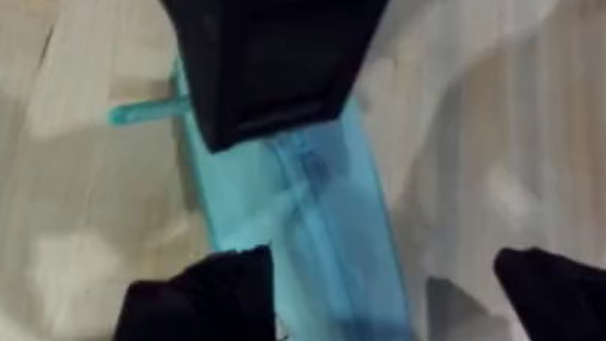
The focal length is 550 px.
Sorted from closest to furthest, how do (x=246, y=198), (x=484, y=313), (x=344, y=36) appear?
(x=344, y=36)
(x=246, y=198)
(x=484, y=313)

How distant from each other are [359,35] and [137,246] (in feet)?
0.693

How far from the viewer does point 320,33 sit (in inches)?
4.13

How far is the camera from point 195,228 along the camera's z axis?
0.955 ft

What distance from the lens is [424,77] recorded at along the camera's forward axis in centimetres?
33.8

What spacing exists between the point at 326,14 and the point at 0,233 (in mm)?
251

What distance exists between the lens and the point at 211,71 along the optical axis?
0.362 ft

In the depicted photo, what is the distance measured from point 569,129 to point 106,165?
0.872ft

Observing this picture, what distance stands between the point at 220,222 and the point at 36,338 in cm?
11.4

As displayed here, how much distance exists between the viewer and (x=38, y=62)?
12.50 inches

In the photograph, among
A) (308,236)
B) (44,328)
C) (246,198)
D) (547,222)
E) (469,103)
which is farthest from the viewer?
(469,103)

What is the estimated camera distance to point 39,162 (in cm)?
29.6

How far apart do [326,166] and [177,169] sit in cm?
11.7

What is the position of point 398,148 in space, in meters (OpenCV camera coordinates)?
(0.054, -0.012, 0.320)

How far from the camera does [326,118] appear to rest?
0.132 meters

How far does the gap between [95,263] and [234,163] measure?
0.100m

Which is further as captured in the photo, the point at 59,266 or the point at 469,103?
the point at 469,103

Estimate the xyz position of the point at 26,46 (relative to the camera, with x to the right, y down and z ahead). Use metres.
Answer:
(-0.165, -0.074, 0.321)

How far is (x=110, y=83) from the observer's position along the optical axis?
31.7cm

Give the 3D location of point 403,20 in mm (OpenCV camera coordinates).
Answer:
(61, -91, 351)

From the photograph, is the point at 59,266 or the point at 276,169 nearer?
the point at 276,169

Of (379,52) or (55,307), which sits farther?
(379,52)

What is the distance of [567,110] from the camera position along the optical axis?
1.111ft
